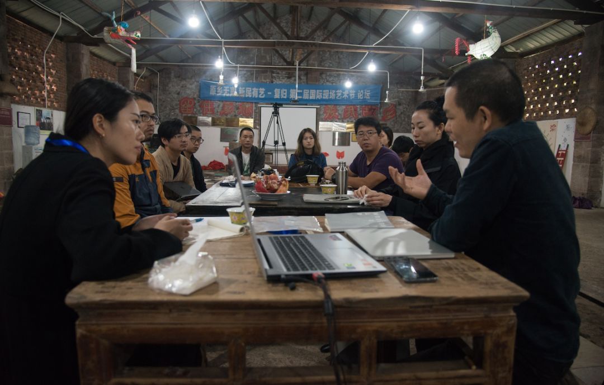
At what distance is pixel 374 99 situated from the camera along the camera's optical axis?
10461 mm

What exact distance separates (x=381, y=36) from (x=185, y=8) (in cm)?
486

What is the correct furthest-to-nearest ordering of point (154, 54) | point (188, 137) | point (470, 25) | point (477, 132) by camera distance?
point (154, 54) → point (470, 25) → point (188, 137) → point (477, 132)

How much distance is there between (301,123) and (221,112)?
2503 mm

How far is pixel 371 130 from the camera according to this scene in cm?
325

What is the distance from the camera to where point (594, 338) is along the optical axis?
2.32 metres

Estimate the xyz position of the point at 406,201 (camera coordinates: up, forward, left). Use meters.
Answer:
(-0.05, 1.95, -0.54)

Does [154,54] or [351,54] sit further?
[351,54]

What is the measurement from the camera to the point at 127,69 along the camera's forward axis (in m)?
9.91

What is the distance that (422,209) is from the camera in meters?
1.87

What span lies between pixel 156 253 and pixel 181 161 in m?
2.46

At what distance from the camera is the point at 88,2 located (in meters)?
6.68

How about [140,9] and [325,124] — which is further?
[325,124]

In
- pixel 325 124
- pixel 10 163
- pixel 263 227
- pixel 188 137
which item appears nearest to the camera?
pixel 263 227

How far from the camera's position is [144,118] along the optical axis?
8.96ft

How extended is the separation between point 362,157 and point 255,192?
1397 mm

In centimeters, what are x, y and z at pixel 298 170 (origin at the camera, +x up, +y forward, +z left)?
(23, 394, 3)

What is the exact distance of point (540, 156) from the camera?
108 centimetres

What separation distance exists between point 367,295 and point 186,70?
12.2 meters

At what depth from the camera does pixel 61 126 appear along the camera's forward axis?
120 cm

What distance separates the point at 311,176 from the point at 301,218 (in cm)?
180

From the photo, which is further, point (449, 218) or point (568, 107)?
point (568, 107)

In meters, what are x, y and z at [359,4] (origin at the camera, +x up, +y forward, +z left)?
(2.90, 5.82, -0.89)
